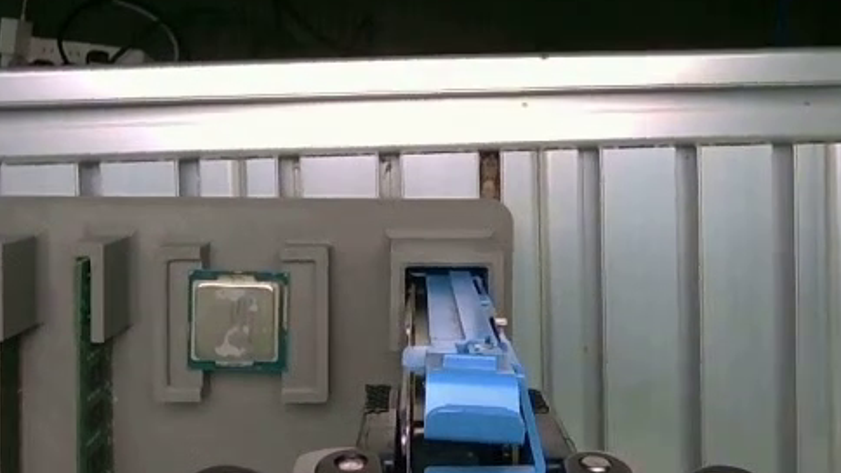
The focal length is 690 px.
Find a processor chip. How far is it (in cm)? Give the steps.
Pixel: (237, 306)
Edge pixels: (238, 273), (238, 369)
Apparent size = 369 - 273 = 96 px
Actual size: about 3.6 cm
Depth = focal length * actual size / apparent size = 690 * 3.6 / 96 = 25.9 cm
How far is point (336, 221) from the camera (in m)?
0.267
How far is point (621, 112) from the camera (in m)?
0.278
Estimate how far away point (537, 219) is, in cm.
27.7
